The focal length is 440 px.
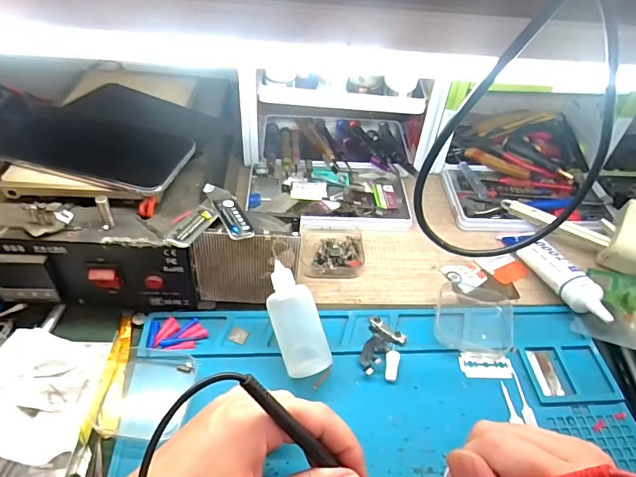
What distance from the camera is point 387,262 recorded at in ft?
1.44

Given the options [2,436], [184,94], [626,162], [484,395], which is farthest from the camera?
[626,162]

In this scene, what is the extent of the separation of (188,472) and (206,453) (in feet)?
0.04

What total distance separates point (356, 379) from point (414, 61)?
0.33 meters

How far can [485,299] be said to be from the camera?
15.69 inches

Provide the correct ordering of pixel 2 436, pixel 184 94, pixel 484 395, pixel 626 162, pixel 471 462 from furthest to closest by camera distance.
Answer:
pixel 626 162 → pixel 184 94 → pixel 484 395 → pixel 2 436 → pixel 471 462

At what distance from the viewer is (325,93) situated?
48.5 centimetres

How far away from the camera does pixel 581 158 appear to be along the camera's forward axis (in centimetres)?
53.0

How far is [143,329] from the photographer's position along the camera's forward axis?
0.36m

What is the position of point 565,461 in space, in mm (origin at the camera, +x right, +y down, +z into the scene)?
(112, 101, 199)

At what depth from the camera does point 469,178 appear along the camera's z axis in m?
0.52

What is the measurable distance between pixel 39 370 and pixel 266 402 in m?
0.20

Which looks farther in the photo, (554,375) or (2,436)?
(554,375)

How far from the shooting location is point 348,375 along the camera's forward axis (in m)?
0.34

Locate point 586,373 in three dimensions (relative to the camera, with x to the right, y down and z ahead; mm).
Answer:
(220, 110, 358)

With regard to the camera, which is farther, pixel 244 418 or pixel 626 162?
pixel 626 162

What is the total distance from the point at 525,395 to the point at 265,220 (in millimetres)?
243

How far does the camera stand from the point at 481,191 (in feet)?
1.64

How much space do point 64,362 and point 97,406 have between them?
0.05m

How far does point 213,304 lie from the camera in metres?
0.38

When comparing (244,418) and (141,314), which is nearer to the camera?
(244,418)

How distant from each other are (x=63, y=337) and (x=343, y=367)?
0.723 feet

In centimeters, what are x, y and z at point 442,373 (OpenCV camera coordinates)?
(10.0, 10.8, 35.2)
